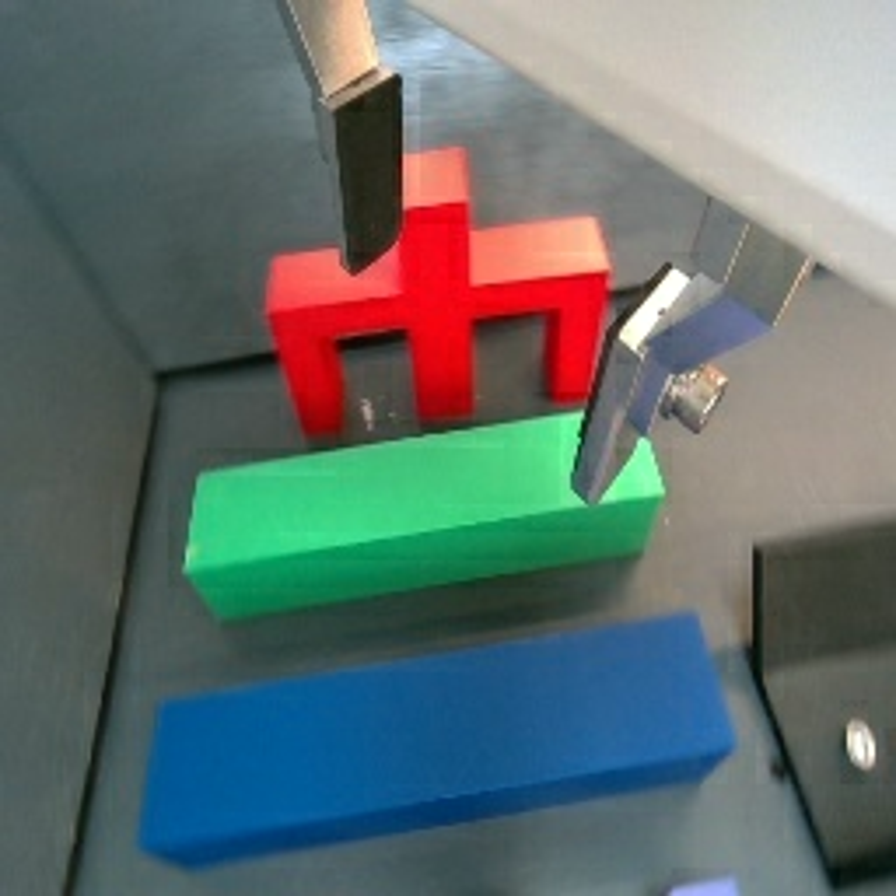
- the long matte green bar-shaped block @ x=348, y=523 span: 198 mm.
